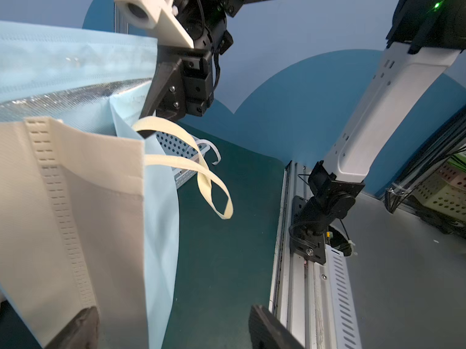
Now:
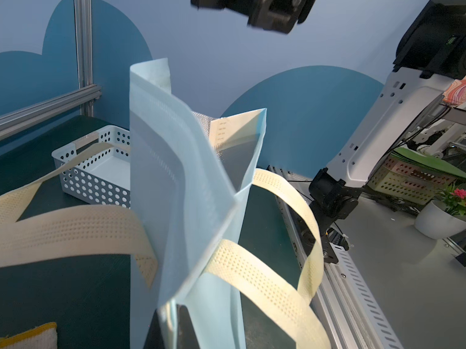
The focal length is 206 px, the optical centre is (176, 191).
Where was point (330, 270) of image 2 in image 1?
[312, 268]
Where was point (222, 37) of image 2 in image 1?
[245, 20]
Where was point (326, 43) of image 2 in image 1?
[365, 23]
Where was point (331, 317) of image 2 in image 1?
[289, 308]
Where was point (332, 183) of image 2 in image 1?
[326, 176]
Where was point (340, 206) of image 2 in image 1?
[333, 202]
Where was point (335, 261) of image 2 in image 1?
[322, 262]
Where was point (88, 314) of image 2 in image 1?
hidden
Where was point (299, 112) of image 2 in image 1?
[327, 103]
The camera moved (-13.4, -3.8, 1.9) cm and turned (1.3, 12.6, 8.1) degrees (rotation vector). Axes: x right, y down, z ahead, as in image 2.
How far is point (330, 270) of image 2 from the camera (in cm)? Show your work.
In image 1: (312, 268)
Lens distortion: small, but non-square pixels can throw off triangulation
Estimated depth ≈ 43.7 cm
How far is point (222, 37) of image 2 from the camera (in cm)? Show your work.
In image 1: (245, 20)
Lens distortion: small, but non-square pixels can throw off triangulation
Estimated depth ≈ 59.6 cm
